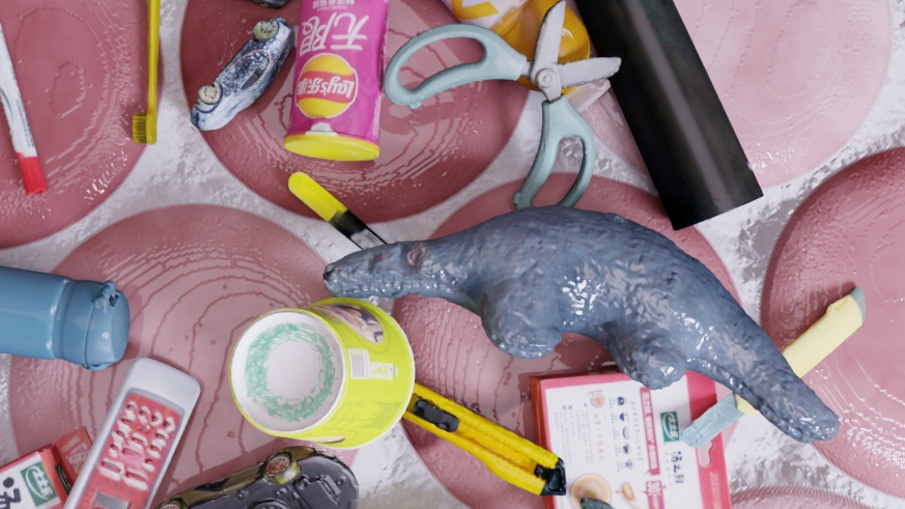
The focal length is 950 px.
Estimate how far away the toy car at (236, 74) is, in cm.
71.5
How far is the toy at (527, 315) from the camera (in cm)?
66.8
